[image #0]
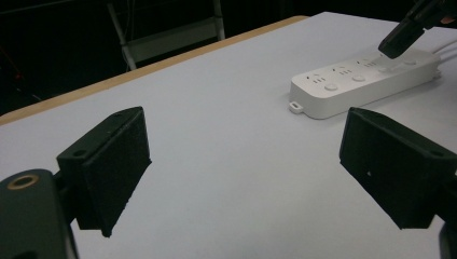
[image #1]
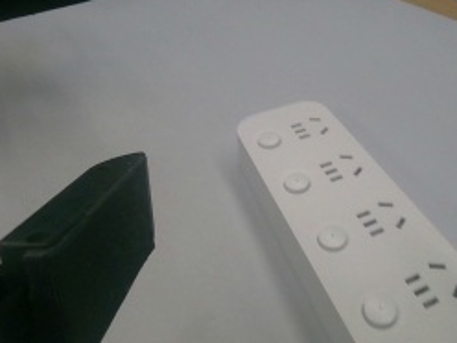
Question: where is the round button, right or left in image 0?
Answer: right

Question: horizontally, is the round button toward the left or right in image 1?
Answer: right

